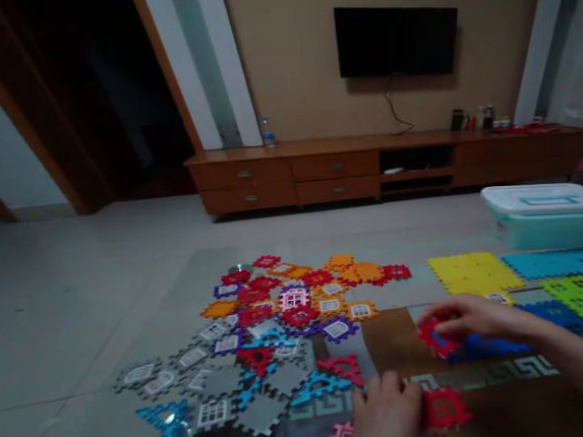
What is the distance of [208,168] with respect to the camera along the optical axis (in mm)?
1864

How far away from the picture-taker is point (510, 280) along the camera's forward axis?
53.3 cm

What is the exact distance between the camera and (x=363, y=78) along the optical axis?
6.559 ft

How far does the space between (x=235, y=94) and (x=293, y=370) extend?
198.4cm

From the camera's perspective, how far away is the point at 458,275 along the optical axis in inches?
22.65

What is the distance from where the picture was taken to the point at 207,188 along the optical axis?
1915mm

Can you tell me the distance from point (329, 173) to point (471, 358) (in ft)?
5.388

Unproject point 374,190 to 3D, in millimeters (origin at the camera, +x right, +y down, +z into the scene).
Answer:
(538, -241, 2018)

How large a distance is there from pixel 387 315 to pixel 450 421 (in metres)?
0.483

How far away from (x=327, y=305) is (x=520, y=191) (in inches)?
22.50

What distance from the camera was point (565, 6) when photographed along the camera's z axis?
1.671 metres

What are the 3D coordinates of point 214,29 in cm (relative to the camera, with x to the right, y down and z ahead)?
(-35.8, -124.5, 175.2)

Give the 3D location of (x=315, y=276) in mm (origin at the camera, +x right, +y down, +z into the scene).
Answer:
(51, 157, 657)

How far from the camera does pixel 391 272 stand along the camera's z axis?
62.9 centimetres

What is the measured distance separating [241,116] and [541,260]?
1919mm

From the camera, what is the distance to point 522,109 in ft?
6.885

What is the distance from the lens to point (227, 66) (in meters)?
1.894

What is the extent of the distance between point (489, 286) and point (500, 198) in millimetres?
291
